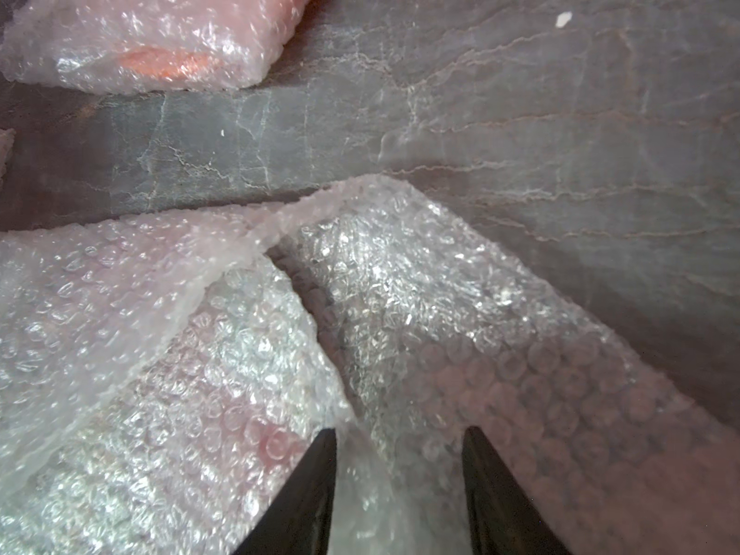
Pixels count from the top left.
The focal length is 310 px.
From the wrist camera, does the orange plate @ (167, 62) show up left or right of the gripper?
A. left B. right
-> A. left
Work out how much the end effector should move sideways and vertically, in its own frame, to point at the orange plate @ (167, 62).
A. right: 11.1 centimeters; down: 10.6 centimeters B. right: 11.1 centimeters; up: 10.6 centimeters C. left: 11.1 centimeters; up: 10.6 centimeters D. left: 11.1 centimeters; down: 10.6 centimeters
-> C. left: 11.1 centimeters; up: 10.6 centimeters
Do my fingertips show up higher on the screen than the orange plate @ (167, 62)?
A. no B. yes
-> A. no
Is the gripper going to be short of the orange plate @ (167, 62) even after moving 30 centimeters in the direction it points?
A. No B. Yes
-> A. No
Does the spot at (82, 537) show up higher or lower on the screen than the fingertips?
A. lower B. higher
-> A. lower
